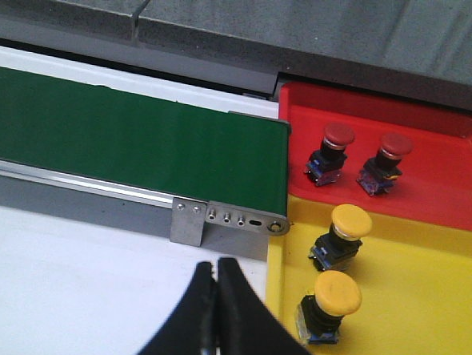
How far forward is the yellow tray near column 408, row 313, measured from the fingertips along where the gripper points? 8.8in
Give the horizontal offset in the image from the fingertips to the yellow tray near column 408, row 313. Right: 7.3in
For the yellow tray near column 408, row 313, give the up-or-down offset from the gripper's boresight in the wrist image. Down: 7.3in
